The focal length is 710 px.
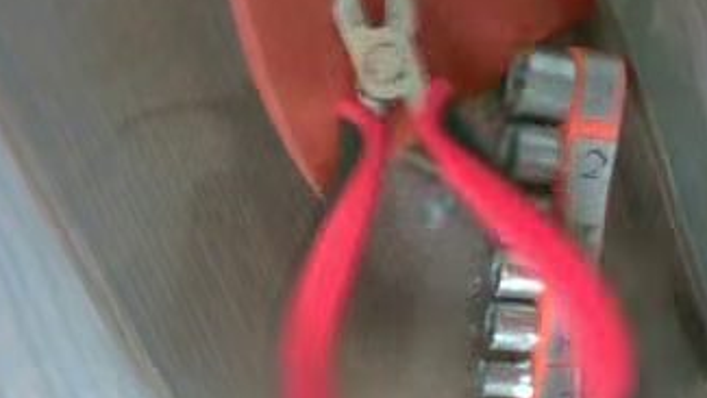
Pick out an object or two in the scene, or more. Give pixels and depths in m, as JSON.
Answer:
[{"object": "grey bar", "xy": [668, 118], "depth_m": 0.174}]

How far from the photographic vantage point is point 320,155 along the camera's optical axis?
154 mm

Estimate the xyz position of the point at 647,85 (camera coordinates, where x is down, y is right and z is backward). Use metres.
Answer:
(-0.028, 0.074, -0.173)

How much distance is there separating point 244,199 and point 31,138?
0.050 m

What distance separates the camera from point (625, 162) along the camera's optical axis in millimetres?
174

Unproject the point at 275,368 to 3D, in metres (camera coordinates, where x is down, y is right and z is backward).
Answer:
(0.041, -0.019, -0.173)

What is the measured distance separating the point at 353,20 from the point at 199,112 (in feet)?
0.143

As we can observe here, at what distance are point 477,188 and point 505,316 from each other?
27 mm

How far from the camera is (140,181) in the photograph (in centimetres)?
16.8

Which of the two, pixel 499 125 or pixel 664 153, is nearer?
pixel 499 125

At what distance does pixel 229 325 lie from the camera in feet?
0.562

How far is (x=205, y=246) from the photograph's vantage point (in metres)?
0.170

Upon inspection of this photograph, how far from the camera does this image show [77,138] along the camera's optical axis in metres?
0.166

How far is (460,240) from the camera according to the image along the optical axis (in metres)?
0.173

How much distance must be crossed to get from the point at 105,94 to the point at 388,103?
6.6 cm

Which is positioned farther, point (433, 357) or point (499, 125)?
point (433, 357)

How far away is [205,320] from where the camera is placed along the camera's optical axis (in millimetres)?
171

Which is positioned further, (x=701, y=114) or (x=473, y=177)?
(x=701, y=114)
